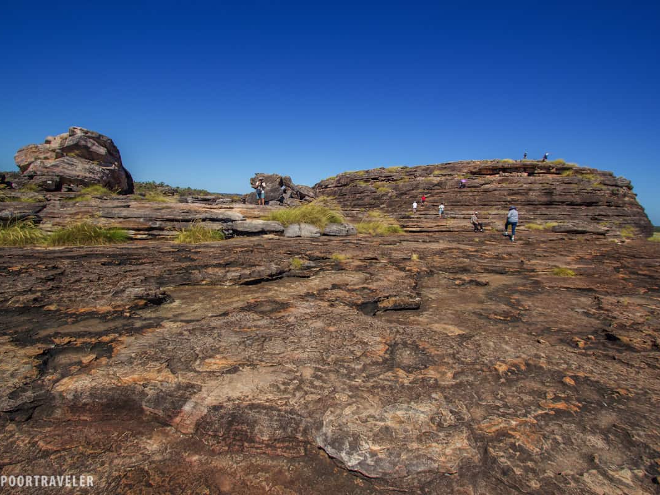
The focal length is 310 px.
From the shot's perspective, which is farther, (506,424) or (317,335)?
(317,335)

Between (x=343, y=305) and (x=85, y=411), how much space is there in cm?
201

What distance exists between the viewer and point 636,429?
1.49 m

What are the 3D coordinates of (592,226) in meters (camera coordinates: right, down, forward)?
(11.17, -0.87, 13.40)

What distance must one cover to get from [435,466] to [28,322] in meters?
2.95

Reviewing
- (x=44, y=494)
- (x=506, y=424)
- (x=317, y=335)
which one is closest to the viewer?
(x=44, y=494)

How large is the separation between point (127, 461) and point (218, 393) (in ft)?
1.44

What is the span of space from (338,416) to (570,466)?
98cm

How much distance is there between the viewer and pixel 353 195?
82.6 feet

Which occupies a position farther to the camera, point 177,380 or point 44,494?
point 177,380

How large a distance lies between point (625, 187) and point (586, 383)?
2358cm

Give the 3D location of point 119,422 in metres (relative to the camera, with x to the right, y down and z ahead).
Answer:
(-1.06, 0.88, 1.55)

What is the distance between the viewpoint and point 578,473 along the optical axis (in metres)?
1.28

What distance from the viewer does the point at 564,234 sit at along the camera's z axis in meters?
12.5

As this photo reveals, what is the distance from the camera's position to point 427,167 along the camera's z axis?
2619cm

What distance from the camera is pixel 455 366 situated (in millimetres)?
1953

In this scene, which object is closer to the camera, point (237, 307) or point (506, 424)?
point (506, 424)

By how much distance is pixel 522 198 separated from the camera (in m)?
17.6

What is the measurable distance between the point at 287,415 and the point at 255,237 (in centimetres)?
652

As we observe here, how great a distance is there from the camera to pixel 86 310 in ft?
8.50

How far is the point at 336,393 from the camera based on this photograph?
1651mm

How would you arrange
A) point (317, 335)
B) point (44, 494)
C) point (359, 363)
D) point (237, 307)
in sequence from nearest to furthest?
point (44, 494), point (359, 363), point (317, 335), point (237, 307)

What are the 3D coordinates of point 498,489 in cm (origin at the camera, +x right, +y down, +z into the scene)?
(66, 95, 123)
